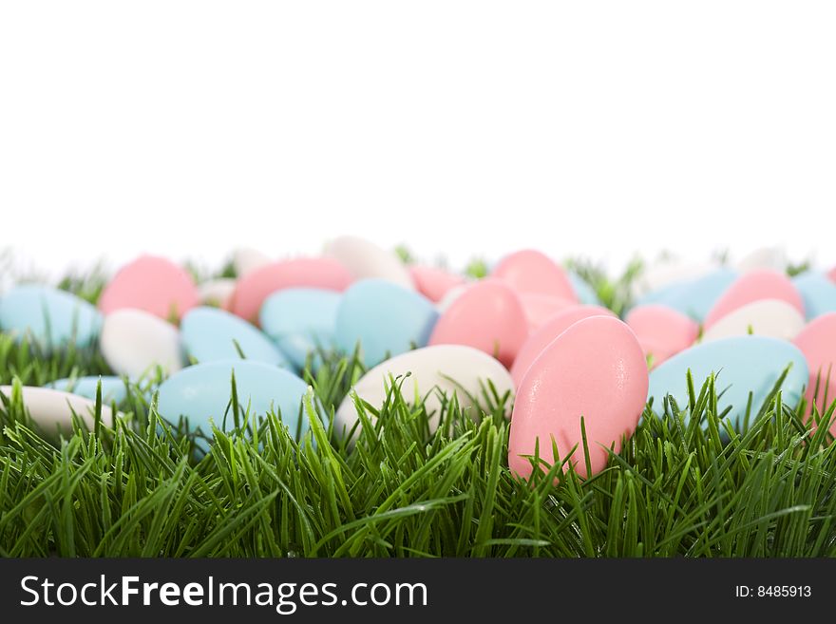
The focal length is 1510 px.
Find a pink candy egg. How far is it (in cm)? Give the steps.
Pixel: (577, 392)
Endpoints: (522, 474), (630, 330)
Size in the image = sqrt((630 - 522)^2 + (474 - 330)^2) = 180 px
Actual size ≈ 2.8 cm
Depth = focal length * actual size / size in the image = 1510 * 2.8 / 180 = 23.5 cm
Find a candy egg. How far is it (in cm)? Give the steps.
Pixel: (428, 381)
Endpoints: (343, 400), (503, 368)
Size in the image = sqrt((503 - 343)^2 + (400 - 368)^2) = 163 px
Actual size ≈ 2.9 cm
Depth = focal length * actual size / size in the image = 1510 * 2.9 / 163 = 26.9 cm
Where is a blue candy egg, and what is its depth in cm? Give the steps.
Pixel: (731, 373)
Endpoints: (650, 381), (806, 368)
Size in the image = sqrt((806 - 650)^2 + (381 - 368)^2) = 157 px
Actual size ≈ 2.7 cm
Depth = focal length * actual size / size in the image = 1510 * 2.7 / 157 = 26.0 cm
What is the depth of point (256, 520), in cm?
21.8
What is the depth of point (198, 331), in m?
0.319
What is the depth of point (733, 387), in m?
0.263
